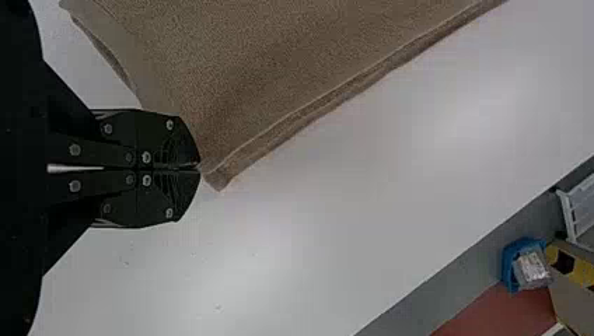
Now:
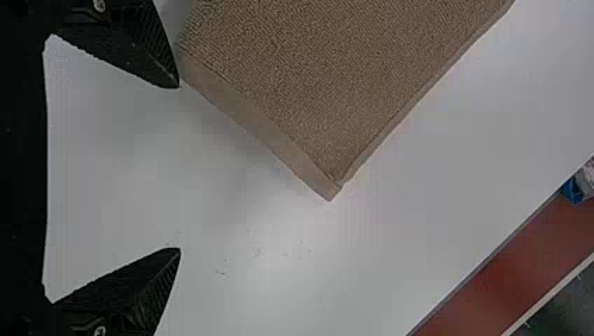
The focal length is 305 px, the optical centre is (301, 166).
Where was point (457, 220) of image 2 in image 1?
[363, 264]
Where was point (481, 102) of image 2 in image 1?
[393, 160]
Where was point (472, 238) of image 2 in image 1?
[377, 285]
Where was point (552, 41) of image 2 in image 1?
[456, 125]
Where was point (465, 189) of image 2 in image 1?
[374, 236]
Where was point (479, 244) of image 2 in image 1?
[383, 293]
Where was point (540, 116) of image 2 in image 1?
[444, 185]
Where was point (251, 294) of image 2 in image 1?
[150, 291]
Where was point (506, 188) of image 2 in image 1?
[412, 243]
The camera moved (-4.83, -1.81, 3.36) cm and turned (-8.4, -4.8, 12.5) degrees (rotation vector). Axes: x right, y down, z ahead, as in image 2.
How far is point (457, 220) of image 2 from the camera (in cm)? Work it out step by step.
Same point in image 1: (363, 264)
Lens distortion: small
Without the rotation = (363, 264) rotated by (8.4, 4.8, -12.5) degrees = (402, 200)
Disparity in x = 402 - 457 = -55 px
Pixels from centre = 402 - 301 = 101 px
Depth = (focal length * move right - pixels from centre * move ahead) / disparity = (305 * (-4.83) - 101 * 3.36) / (-55) = (-1473.15 - 339.36) / (-55) = -1812.51 / (-55) = 33.0 cm
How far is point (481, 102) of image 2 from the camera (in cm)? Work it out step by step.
Same point in image 1: (393, 160)
Lens distortion: small
Without the rotation = (393, 160) rotated by (8.4, 4.8, -12.5) degrees = (415, 91)
Disparity in x = 415 - 481 = -66 px
Pixels from centre = 415 - 301 = 114 px
Depth = (focal length * move right - pixels from centre * move ahead) / disparity = (305 * (-4.83) - 114 * 3.36) / (-66) = (-1473.15 - 383.04) / (-66) = -1856.19 / (-66) = 28.1 cm
